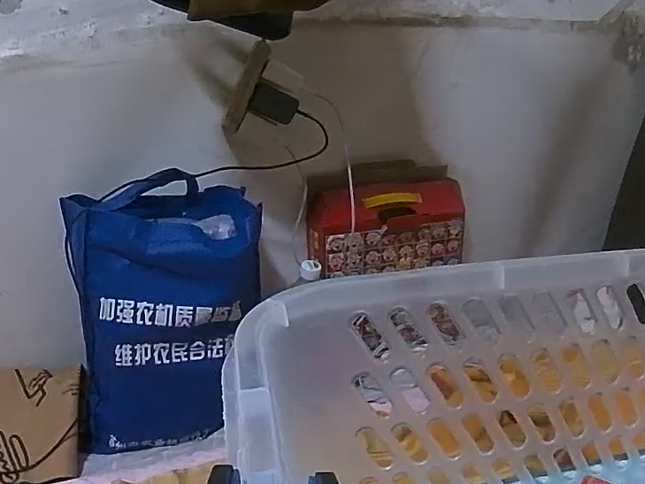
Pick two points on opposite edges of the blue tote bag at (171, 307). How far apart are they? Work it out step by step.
Real span ≈ 38.9 cm
Edge pixels: (157, 173), (185, 439)
Span in the image = sqrt((185 - 157)^2 + (439 - 173)^2) = 267 px
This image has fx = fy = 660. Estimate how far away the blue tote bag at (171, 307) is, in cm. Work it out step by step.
Depth = focal length * real span / span in the image = 660 * 38.9 / 267 = 96.2 cm
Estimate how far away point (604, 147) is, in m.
1.207
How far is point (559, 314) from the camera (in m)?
0.280
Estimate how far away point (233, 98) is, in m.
0.929
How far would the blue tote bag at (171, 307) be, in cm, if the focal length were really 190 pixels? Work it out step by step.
Depth = focal length * real span / span in the image = 190 * 38.9 / 267 = 27.7 cm
